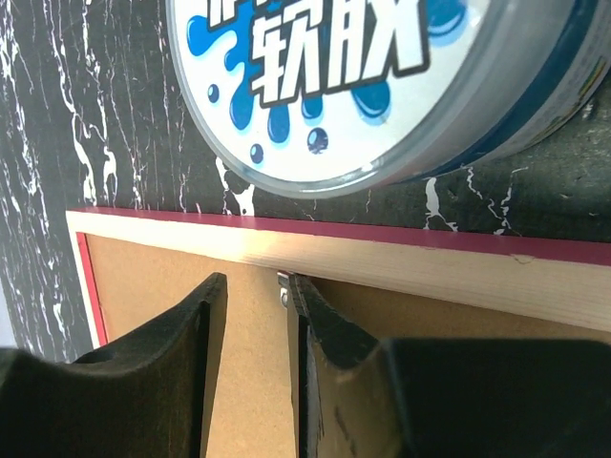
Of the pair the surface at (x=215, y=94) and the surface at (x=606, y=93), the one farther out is the surface at (x=606, y=93).
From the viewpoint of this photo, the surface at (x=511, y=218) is 113 mm away.
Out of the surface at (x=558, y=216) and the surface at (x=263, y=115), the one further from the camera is the surface at (x=558, y=216).
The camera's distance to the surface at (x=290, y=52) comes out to 60 mm.
